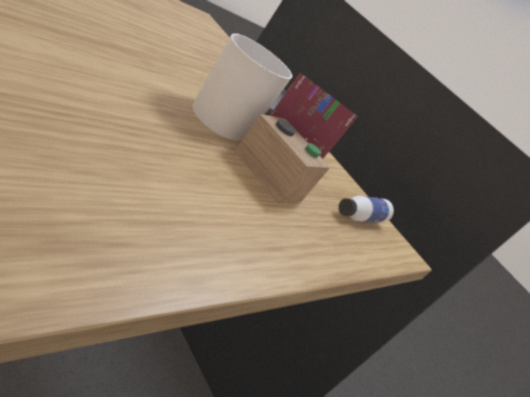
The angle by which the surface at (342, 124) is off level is 90 deg.
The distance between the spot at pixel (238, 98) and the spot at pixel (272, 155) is 108 mm.
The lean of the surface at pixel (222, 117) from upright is 3 deg.
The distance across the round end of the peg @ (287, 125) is 34 mm.
